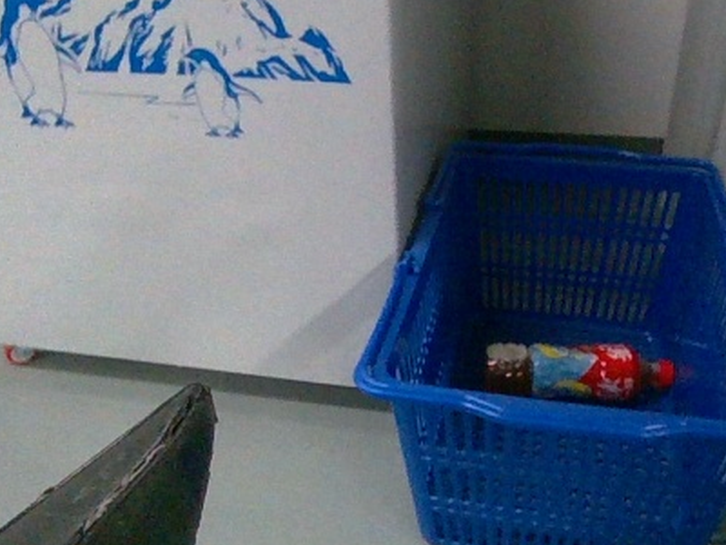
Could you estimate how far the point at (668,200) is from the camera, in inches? 33.0 inches from the camera.
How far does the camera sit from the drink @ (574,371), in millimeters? About 823 millimeters.
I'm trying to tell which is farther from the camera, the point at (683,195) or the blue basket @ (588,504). The point at (683,195) sits farther back.
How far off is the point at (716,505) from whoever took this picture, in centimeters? Estimated at 57.9 centimeters.
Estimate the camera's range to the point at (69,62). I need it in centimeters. 68.3 centimeters.
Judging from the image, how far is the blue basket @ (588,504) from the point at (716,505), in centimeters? That's roughly 10.6 centimeters.
